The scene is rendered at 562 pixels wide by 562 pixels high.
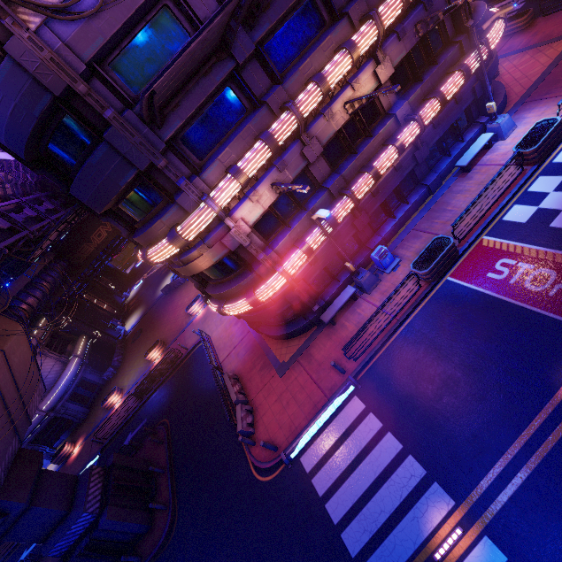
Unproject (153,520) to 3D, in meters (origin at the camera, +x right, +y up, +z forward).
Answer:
(-7.14, -13.44, 15.84)

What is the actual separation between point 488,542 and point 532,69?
81.8ft

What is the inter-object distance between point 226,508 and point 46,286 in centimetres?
2387

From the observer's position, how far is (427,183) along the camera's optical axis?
16.6m

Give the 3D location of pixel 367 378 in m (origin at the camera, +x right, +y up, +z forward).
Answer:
(3.95, -4.44, 12.91)

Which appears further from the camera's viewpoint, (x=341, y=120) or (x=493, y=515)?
(x=341, y=120)

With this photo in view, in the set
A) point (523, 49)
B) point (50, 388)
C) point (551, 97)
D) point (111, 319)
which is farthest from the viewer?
point (111, 319)

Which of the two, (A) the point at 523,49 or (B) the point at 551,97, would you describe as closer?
(B) the point at 551,97

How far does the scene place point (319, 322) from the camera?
54.1 feet

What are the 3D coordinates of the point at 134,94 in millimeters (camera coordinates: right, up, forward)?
(-5285, 6717, 10190)

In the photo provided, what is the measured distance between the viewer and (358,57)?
1164 centimetres

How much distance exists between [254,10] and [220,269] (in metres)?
10.1

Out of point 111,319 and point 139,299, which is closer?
point 111,319

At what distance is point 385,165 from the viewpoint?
45.8ft

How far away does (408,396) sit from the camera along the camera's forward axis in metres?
11.3

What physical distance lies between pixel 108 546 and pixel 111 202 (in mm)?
17730

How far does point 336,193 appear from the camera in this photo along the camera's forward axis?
14199 millimetres

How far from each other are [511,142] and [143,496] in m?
29.0

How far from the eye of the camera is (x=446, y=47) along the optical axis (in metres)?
14.7

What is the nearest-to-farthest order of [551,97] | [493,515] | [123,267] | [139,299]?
1. [493,515]
2. [551,97]
3. [139,299]
4. [123,267]

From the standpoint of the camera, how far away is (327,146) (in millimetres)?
14069

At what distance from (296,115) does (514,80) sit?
17.3m

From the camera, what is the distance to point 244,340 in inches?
806
